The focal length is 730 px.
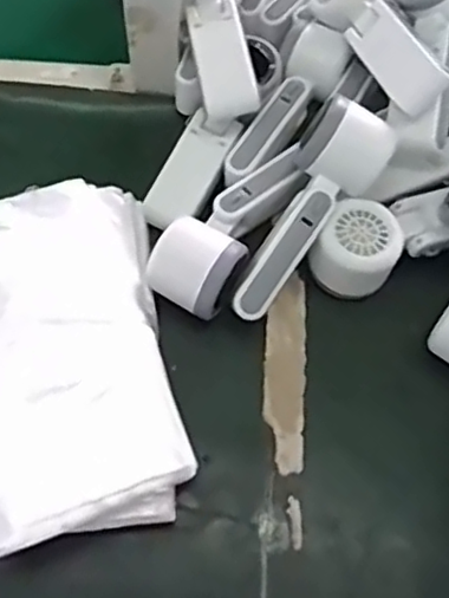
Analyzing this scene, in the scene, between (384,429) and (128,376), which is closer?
(128,376)

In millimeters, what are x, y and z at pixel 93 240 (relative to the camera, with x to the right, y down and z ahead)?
(-92, -41, 505)

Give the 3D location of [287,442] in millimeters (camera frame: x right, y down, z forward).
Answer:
(40, 91, 501)

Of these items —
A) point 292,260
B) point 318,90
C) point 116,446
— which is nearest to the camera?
point 116,446

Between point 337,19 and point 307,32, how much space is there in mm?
25

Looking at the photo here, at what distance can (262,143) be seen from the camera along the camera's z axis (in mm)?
544

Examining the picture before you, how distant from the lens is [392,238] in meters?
0.506

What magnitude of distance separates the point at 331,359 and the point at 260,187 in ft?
0.430

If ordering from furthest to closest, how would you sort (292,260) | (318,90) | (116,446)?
(318,90) > (292,260) > (116,446)

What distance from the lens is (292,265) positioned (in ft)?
1.627

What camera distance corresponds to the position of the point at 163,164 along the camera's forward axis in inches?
21.64

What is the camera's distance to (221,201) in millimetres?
519

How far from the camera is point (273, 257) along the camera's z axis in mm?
494

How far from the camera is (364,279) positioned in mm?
514

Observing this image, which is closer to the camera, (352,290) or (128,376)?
(128,376)

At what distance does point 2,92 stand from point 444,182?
361 mm

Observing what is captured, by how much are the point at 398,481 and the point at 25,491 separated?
0.777 feet

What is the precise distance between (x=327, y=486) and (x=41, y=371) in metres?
0.197

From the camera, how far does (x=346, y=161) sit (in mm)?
494

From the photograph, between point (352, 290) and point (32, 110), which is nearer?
point (352, 290)

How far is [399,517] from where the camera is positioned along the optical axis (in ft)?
1.618

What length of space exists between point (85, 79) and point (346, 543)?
41.6 cm

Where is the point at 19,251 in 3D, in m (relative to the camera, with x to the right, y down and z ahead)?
(-0.140, -0.033, 0.491)
